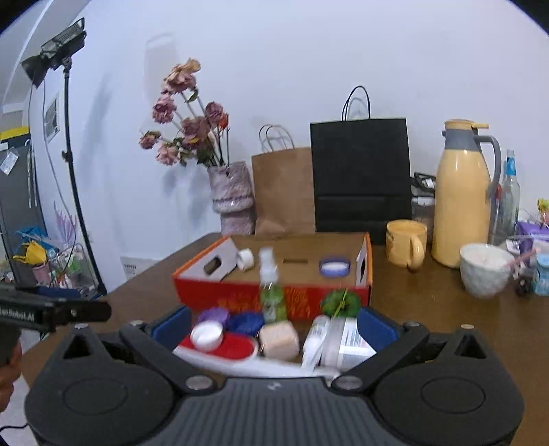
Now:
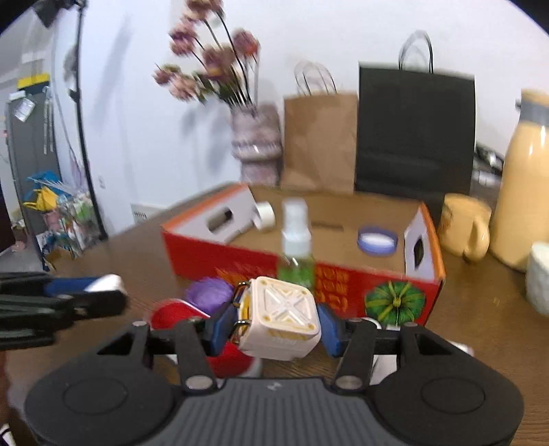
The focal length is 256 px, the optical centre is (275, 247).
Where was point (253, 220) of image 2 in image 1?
[236, 263]
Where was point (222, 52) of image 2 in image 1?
[198, 123]
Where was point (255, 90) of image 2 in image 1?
[227, 153]
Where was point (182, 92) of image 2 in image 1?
[166, 158]
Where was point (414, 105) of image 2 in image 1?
[357, 152]
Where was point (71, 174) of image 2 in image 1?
[57, 229]
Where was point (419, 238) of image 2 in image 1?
[363, 260]
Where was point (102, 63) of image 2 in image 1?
[84, 121]
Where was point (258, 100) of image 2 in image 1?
[230, 162]
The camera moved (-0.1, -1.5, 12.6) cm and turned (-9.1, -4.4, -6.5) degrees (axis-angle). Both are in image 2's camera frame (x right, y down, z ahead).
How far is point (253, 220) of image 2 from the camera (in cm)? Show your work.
In image 1: (236, 263)
Lens distortion: small
With the camera's turn undone = (236, 263) rotated by (9.1, 4.4, 6.5) degrees = (257, 219)
Shift in x = 257 - 253 = 4 px, too small to triangulate
Depth by eye ≈ 48.5 cm
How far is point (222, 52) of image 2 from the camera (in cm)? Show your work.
In image 1: (198, 123)
Lens distortion: too large to triangulate
Depth by eye ≈ 43.6 cm
